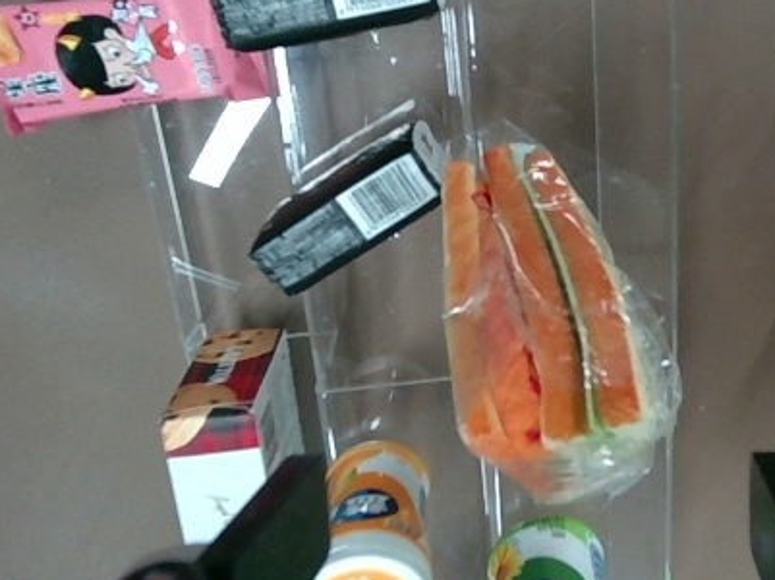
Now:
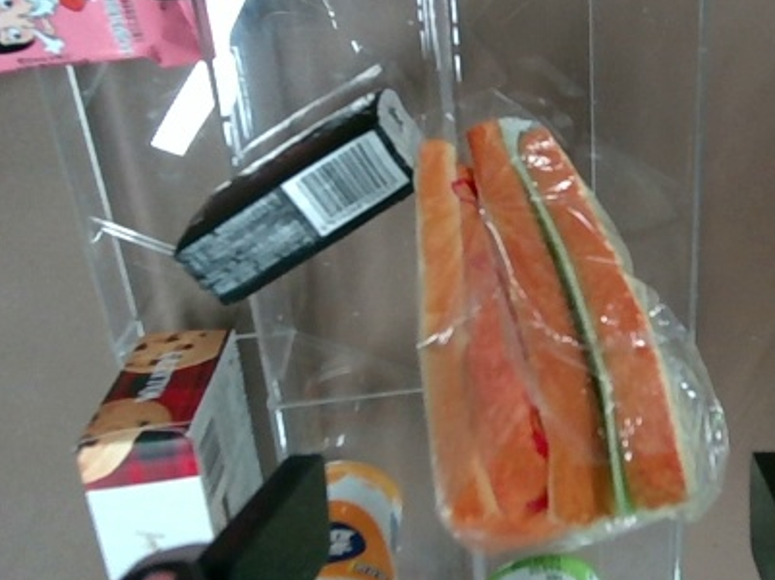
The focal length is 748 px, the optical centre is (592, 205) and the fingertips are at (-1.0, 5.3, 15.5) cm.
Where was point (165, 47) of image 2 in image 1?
[237, 87]
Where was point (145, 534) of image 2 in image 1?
[214, 497]
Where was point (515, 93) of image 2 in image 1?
[524, 123]
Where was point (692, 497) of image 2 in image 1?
[645, 419]
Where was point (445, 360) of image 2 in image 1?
[464, 326]
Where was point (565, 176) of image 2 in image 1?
[561, 188]
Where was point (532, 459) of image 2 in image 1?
[529, 395]
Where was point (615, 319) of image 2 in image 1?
[594, 294]
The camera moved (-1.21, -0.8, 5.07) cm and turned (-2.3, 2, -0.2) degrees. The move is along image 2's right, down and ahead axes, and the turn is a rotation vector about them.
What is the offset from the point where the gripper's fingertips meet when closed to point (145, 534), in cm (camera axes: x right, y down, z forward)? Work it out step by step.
In image 1: (214, 497)
Lens distortion: small
Corrected for the turn = (214, 497) rotated by (2.3, -2, 0.2) degrees = (186, 467)
Parallax in y = 467 - 534 = -67 px
Pixels from centre = 467 - 205 = 262 px
Depth = (focal length * move down - pixels from centre * move ahead) / parallax = (748 * (-0.8) - 262 * 5.07) / (-67) = (-598.4 - 1328.34) / (-67) = -1926.74 / (-67) = 28.8 cm
Right of the camera ~ -17.4 cm
Down from the camera ~ 12.8 cm
Offset = (right, down, depth) - fingertips = (-17.4, 12.8, 28.8) - (-1.0, 5.3, 15.5) = (-16.4, 7.5, 13.3) cm
Would closing now pinch that exact spot? no
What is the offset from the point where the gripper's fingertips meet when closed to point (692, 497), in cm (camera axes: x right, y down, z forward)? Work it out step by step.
In image 1: (645, 419)
Lens distortion: small
Corrected for the turn = (645, 419) rotated by (2.3, -2, 0.2) degrees = (618, 387)
Parallax in y = 387 - 497 = -110 px
Pixels from centre = 387 - 205 = 182 px
Depth = (focal length * move down - pixels from centre * move ahead) / parallax = (748 * (-0.8) - 182 * 5.07) / (-110) = (-598.4 - 922.74) / (-110) = -1521.14 / (-110) = 13.8 cm
Right of the camera = (x - centre x) * depth / focal length = (692 - 592) * 13.8 / 748 = 1.8 cm
Down from the camera = (y - centre y) * depth / focal length = (497 - 205) * 13.8 / 748 = 5.4 cm
Offset = (right, down, depth) - fingertips = (1.8, 5.4, 13.8) - (-1.0, 5.3, 15.5) = (2.8, 0.1, -1.7) cm
Would closing now pinch that exact spot? maybe
